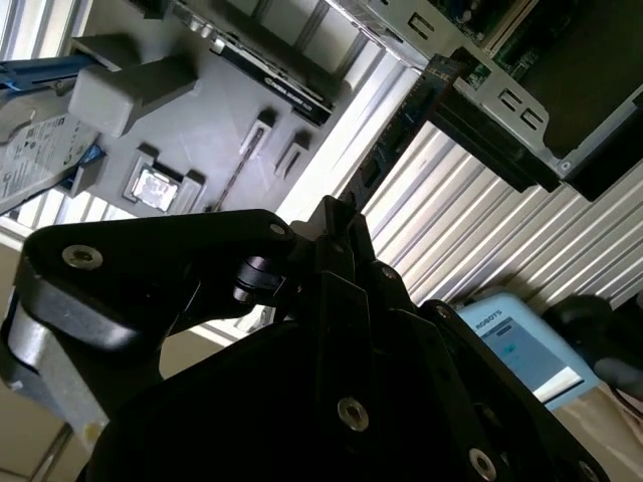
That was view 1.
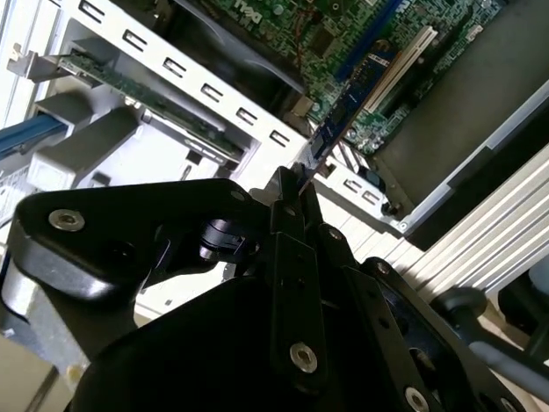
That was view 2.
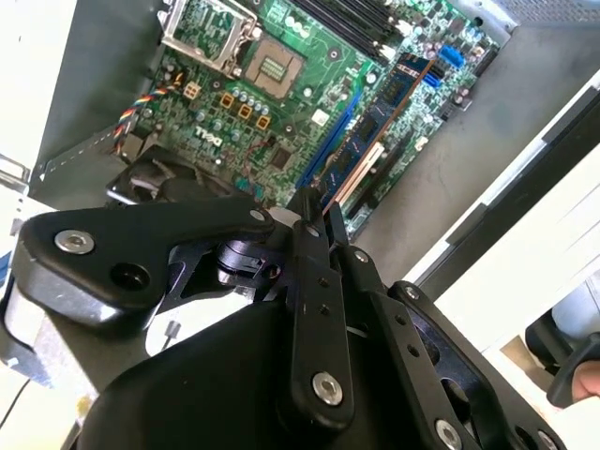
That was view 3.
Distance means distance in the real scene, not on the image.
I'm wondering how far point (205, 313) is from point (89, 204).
26.2 centimetres
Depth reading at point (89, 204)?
24.1 centimetres
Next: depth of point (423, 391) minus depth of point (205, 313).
-39.9 centimetres
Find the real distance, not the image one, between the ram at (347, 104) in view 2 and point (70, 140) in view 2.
22.9 centimetres
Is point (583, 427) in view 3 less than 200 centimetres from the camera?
yes
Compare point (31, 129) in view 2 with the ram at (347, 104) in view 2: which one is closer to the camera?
the ram at (347, 104) in view 2
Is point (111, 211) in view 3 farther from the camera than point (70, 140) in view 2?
no
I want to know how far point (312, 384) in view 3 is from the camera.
6.3 centimetres
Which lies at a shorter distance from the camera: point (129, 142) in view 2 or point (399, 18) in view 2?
point (399, 18) in view 2
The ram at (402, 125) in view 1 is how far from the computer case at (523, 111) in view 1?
7.3 centimetres
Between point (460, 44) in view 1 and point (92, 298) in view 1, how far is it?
17.1 centimetres
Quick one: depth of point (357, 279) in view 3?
11.0 centimetres
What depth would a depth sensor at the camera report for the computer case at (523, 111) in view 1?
18.1 centimetres
